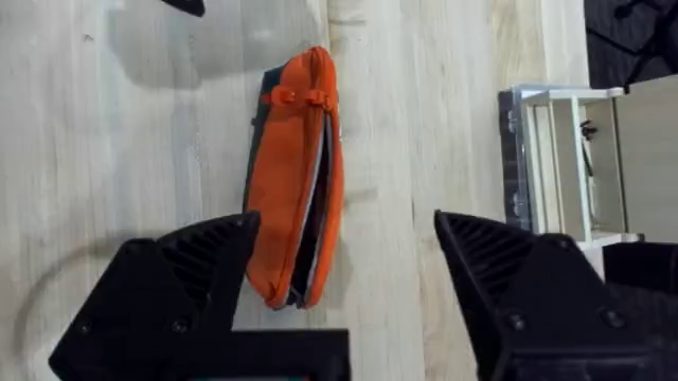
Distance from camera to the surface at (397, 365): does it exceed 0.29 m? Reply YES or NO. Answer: YES
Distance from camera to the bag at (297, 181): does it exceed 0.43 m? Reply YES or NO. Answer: NO
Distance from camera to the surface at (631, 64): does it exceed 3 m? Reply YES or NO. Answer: NO
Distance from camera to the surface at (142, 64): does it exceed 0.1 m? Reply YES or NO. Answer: YES
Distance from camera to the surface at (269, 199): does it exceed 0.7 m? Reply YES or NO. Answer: NO
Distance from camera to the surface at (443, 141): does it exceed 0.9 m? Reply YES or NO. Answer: NO
